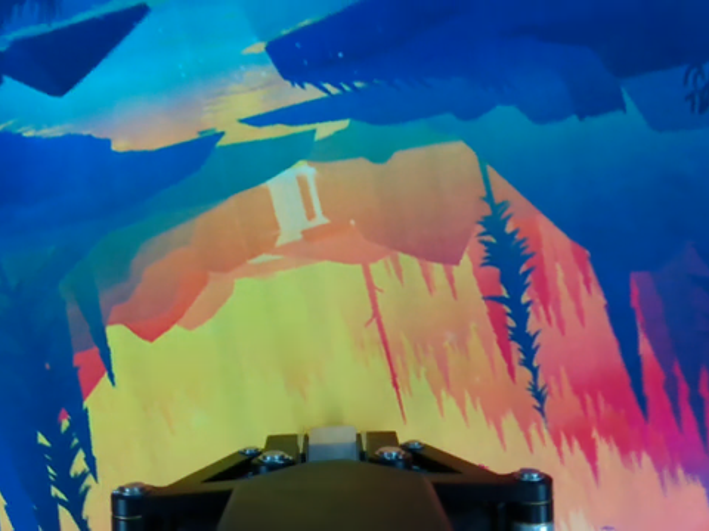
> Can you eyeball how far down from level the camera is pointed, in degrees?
~86 deg
